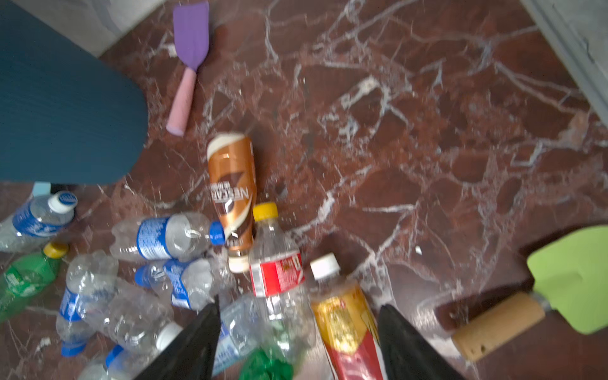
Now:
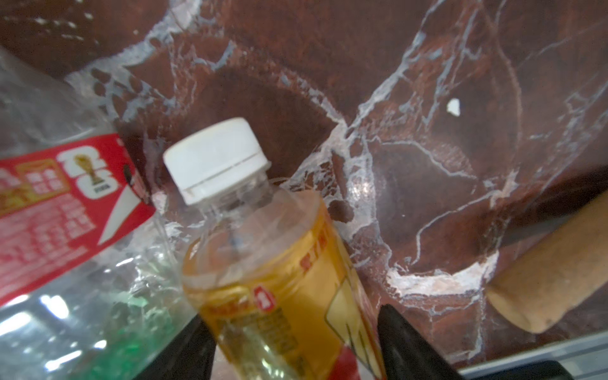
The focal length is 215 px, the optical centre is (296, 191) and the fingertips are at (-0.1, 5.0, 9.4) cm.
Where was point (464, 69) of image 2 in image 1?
[418, 237]
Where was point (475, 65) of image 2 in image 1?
[422, 236]
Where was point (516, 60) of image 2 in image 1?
[439, 235]
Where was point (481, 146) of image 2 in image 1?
[436, 267]
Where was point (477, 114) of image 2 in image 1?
[429, 253]
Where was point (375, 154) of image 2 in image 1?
[388, 266]
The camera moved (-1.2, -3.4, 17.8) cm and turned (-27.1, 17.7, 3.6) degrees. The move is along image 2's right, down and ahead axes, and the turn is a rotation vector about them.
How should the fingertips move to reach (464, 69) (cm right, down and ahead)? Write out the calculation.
Same point in image 1: (418, 237)
Lens distortion: small
Without the rotation = (418, 237) rotated by (27.1, -17.7, -3.6) degrees = (341, 128)
Parallax in x = 341 − 464 = -123 px
Pixels from centre = 341 − 296 = 45 px
Depth = (focal length × move right − pixels from centre × move ahead) ÷ parallax = (215 × (-1.2) − 45 × 17.8) ÷ (-123) = (-258 − 801) ÷ (-123) = -1059 ÷ (-123) = 8.6 cm
Right of the camera ≈ 6.8 cm
Down from the camera ≈ -4.6 cm
Offset = (right, down, depth) − fingertips = (6.8, -4.6, 8.6) − (-0.1, 5.0, 9.4) = (6.9, -9.6, -0.8) cm
Would closing now pinch that exact spot? no
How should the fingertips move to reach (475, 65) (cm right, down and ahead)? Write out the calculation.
Same point in image 1: (422, 236)
Lens distortion: small
Without the rotation = (422, 236) rotated by (27.1, -17.7, -3.6) degrees = (344, 127)
Parallax in x = 344 − 475 = -131 px
Pixels from centre = 344 − 296 = 48 px
Depth = (focal length × move right − pixels from centre × move ahead) ÷ parallax = (215 × (-1.2) − 48 × 17.8) ÷ (-131) = (-258 − 854.4) ÷ (-131) = -1112.4 ÷ (-131) = 8.5 cm
Right of the camera ≈ 7.1 cm
Down from the camera ≈ -4.7 cm
Offset = (right, down, depth) − fingertips = (7.1, -4.7, 8.5) − (-0.1, 5.0, 9.4) = (7.2, -9.7, -0.9) cm
Would closing now pinch that exact spot? no
